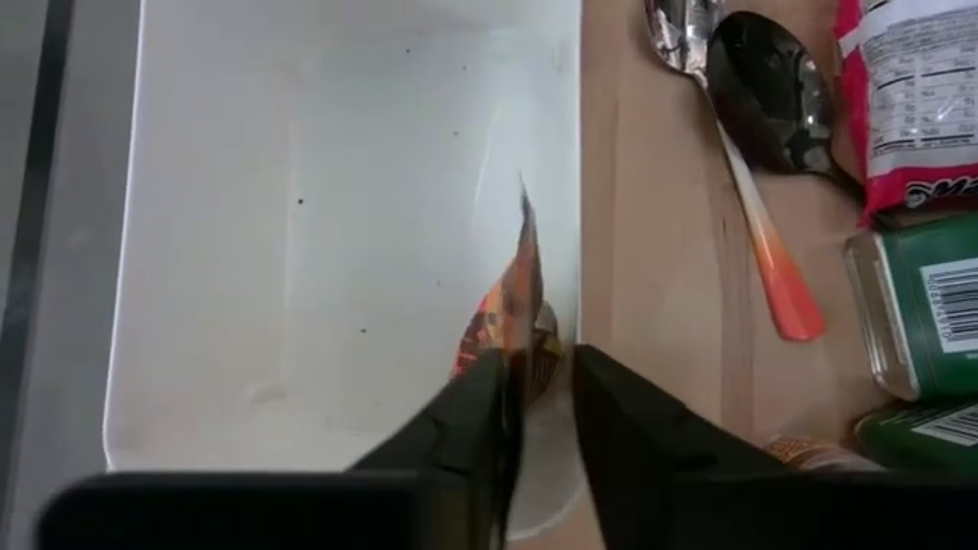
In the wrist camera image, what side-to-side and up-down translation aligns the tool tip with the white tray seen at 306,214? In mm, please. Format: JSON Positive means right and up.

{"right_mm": -95, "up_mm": 7}

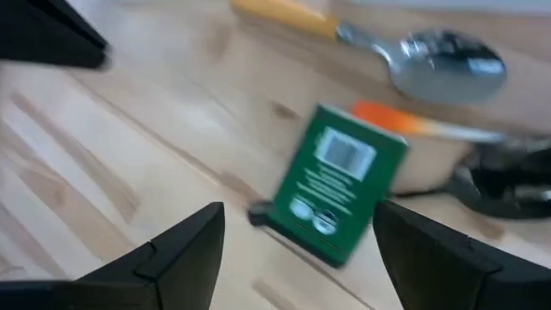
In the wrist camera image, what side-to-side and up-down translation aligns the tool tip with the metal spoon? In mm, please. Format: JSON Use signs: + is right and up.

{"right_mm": 81, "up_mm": 50}

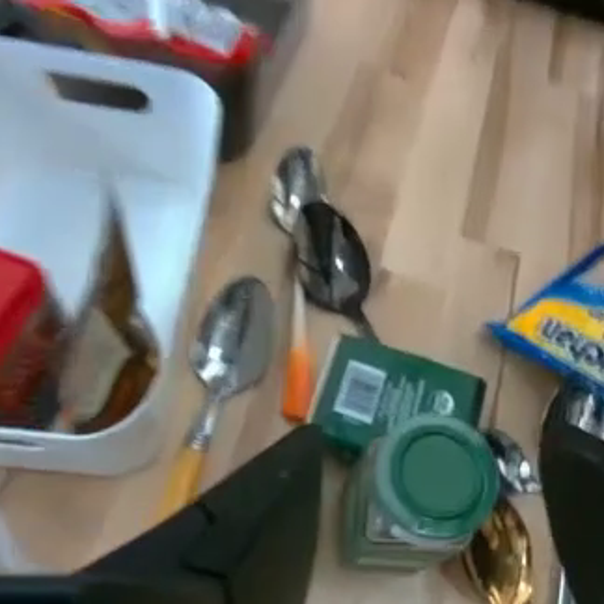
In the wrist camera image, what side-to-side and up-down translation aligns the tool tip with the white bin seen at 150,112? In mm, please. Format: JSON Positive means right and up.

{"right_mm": -135, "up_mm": 61}

